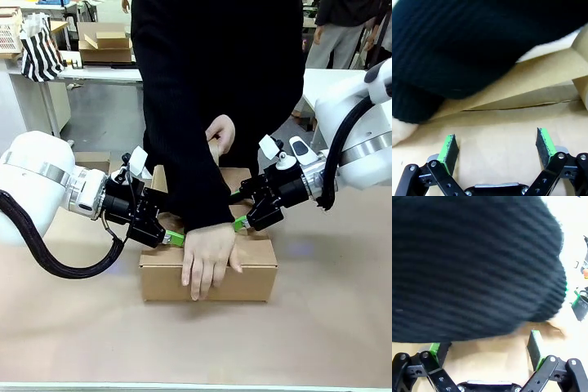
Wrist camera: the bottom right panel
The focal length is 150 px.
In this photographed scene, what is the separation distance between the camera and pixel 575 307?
1.700 feet

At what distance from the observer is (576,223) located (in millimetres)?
446

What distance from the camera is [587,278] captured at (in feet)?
2.132

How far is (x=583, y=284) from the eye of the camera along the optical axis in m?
0.597

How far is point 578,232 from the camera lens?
0.460m

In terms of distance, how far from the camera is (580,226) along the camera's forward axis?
0.442m

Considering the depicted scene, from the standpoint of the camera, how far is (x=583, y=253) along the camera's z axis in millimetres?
490

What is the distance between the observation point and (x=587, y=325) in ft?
1.624
